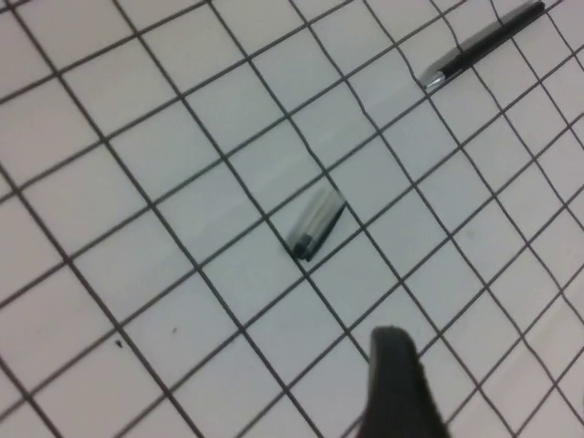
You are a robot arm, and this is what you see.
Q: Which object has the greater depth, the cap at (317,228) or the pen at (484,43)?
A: The pen.
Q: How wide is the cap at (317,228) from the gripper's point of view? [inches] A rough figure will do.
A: 1 in.
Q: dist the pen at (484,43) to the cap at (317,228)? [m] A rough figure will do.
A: 0.22 m.
